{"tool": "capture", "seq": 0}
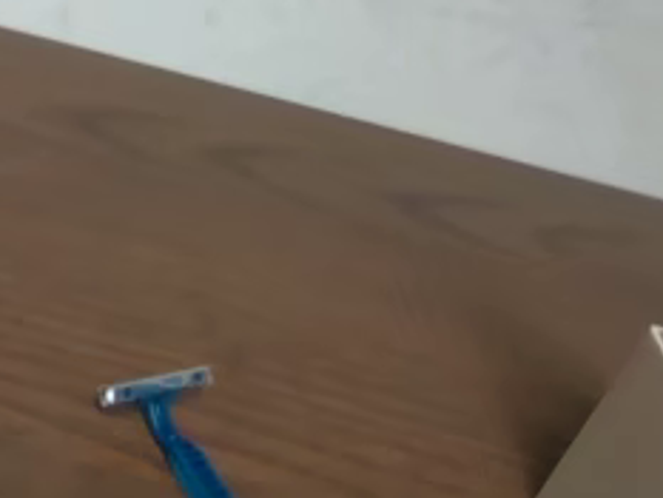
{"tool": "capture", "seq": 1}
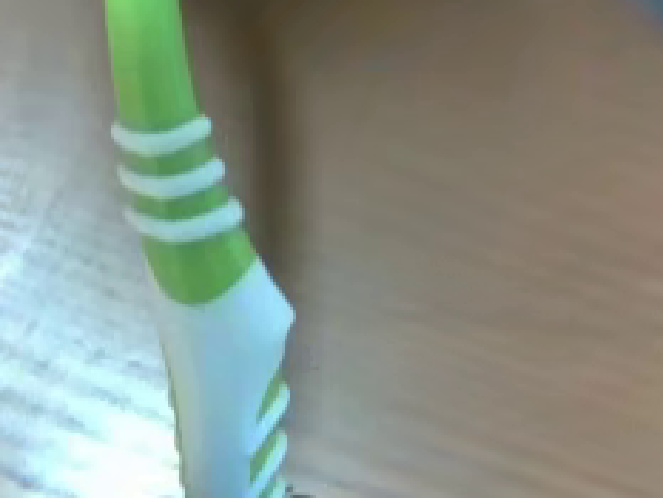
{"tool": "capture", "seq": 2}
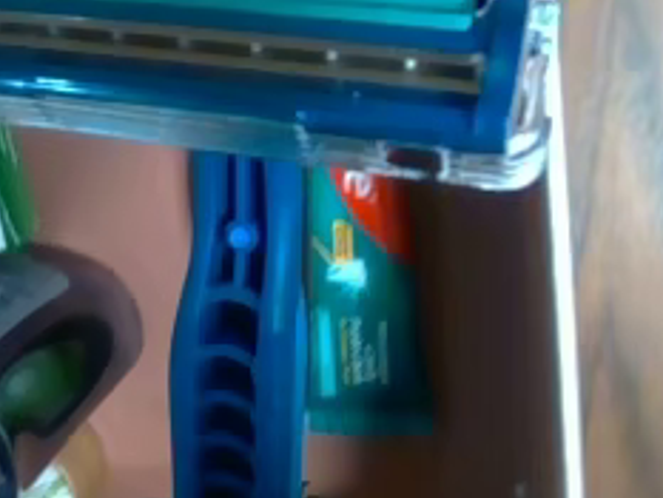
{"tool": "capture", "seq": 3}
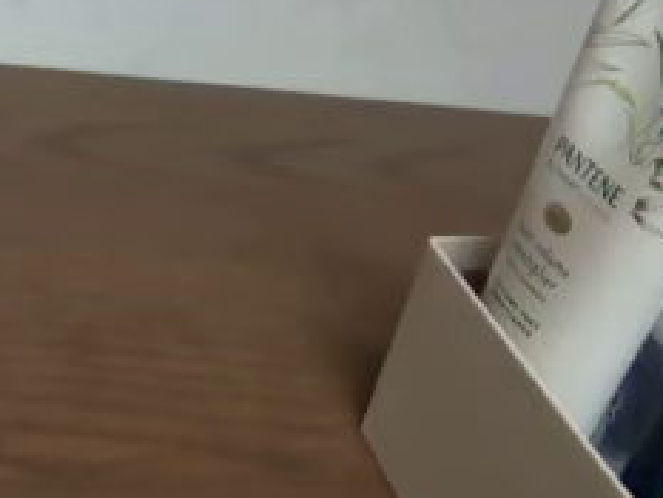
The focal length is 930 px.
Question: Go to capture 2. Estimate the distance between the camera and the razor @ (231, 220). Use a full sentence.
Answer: The distance between the lens and the razor @ (231, 220) is 8.1 centimetres.

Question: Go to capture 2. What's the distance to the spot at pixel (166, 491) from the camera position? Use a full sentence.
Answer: The distance between the camera and the spot at pixel (166, 491) comes out to 27.5 centimetres.

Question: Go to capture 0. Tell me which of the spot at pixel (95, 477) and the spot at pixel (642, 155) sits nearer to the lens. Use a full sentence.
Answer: Weighing the spot at pixel (95, 477) against the spot at pixel (642, 155) for camera distance, the nearer is the spot at pixel (95, 477).

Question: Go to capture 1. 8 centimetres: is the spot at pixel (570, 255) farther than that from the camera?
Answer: Yes.

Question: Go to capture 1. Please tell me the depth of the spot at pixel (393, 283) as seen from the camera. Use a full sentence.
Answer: The depth of the spot at pixel (393, 283) is 16.4 centimetres.

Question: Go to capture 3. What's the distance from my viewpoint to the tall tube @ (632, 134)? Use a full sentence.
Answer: Along the camera's viewing axis, the tall tube @ (632, 134) is 26.0 centimetres out.

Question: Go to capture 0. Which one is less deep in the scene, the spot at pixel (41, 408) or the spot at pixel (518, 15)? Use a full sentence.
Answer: Of the spot at pixel (41, 408) and the spot at pixel (518, 15), the shallower in depth is the spot at pixel (41, 408).

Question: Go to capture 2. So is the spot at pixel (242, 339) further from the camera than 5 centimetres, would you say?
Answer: Yes.

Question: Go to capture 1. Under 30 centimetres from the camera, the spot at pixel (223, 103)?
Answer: Yes.

